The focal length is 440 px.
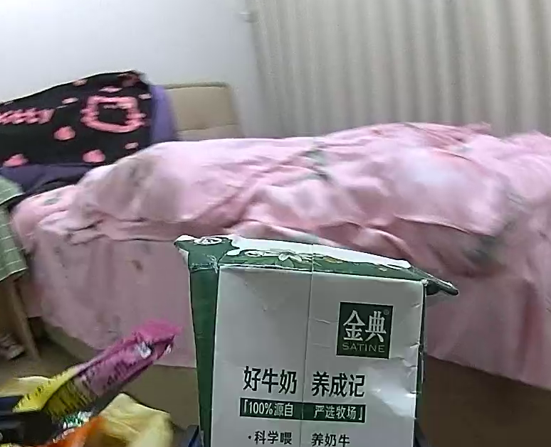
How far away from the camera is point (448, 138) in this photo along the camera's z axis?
1.37m

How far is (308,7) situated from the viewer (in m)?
2.57

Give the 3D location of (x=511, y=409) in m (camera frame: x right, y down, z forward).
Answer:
(0.224, 0.167, 0.345)

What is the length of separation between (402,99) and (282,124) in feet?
2.85

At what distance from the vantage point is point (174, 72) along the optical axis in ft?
8.19

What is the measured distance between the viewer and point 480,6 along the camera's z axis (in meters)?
1.90

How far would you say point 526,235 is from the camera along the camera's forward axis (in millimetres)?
492

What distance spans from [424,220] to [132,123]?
1.97 m

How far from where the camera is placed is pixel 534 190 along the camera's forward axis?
1.927 feet

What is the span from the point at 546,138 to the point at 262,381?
141.2cm

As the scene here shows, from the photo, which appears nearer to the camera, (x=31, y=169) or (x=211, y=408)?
(x=211, y=408)

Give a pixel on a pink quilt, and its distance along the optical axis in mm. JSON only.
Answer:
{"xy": [338, 204], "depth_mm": 585}

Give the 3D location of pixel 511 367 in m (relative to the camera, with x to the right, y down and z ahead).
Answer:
(0.288, 0.163, 0.459)

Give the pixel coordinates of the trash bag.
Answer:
[130,436]

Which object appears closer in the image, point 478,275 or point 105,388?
point 105,388

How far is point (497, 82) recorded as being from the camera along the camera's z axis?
6.413 ft

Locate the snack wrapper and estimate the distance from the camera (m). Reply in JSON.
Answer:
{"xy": [108, 371], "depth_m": 0.227}

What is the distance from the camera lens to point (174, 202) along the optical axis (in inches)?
28.18

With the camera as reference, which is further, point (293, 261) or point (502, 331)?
point (502, 331)

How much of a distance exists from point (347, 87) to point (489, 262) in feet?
7.54
